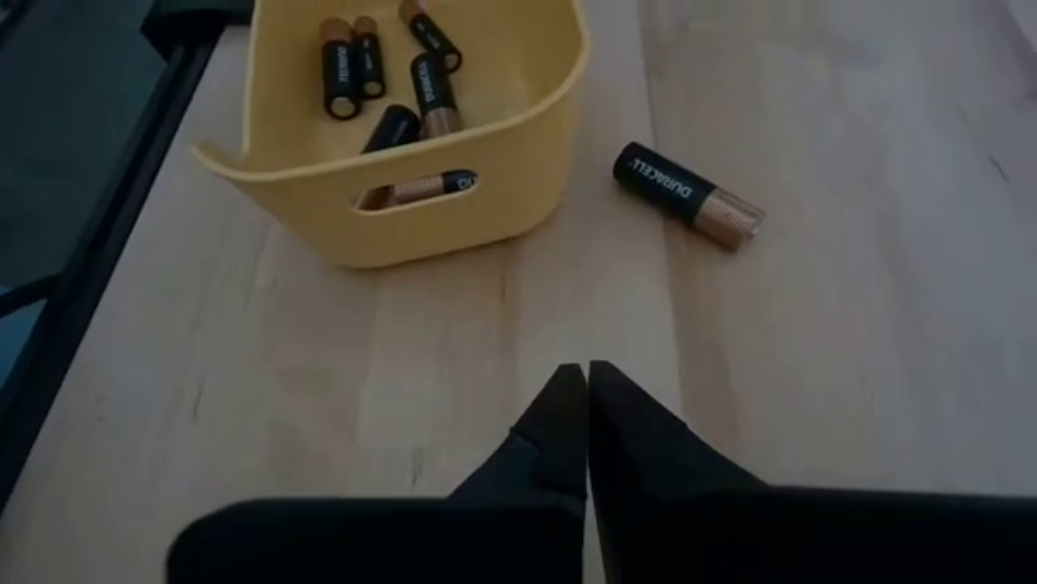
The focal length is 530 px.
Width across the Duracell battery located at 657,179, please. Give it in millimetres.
14 millimetres
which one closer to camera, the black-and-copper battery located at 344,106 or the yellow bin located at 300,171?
the yellow bin
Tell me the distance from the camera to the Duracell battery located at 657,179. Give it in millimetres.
167 millimetres
